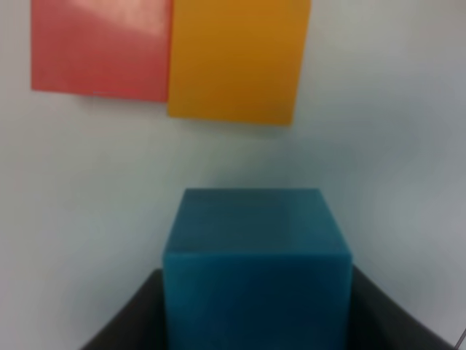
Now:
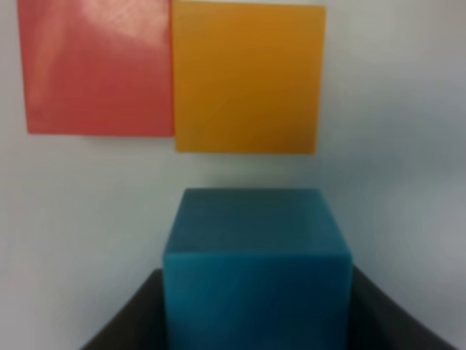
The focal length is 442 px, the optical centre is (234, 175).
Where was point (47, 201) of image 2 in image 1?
[36, 162]
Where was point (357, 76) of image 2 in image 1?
[332, 63]
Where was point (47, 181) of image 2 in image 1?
[37, 143]
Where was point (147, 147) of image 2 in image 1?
[135, 116]
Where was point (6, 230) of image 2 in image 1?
out of view
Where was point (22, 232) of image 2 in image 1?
[10, 191]
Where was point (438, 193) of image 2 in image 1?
[398, 175]
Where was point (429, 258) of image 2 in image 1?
[387, 234]
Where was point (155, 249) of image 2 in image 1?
[137, 214]
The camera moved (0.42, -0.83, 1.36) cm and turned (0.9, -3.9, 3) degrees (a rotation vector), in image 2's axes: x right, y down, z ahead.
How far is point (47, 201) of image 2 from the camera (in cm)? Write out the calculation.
In image 1: (36, 162)
Lens distortion: small
With the camera's turn undone = (36, 162) rotated by (-0.9, 3.9, -3) degrees = (71, 179)
Shift in x = 71 − 47 = 24 px
Pixels from centre = 71 − 234 = -163 px
Depth = (focal length × move right − pixels from centre × move ahead) ÷ shift = (442 × 0.42 − (-163) × 1.36) ÷ 24 = (185.64 − (-221.68)) ÷ 24 = 407.32 ÷ 24 = 17.0 cm
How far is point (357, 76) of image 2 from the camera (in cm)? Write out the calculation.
In image 1: (332, 63)
Lens distortion: small
With the camera's turn undone = (332, 63) rotated by (-0.9, 3.9, -3) degrees = (358, 63)
Shift in y = 63 − 76 = -13 px
Pixels from centre = 63 − 175 = -112 px
Depth = (focal length × move down − pixels from centre × move ahead) ÷ shift = (442 × (-0.83) − (-112) × 1.36) ÷ (-13) = (-366.86 − (-152.32)) ÷ (-13) = -214.54 ÷ (-13) = 16.5 cm
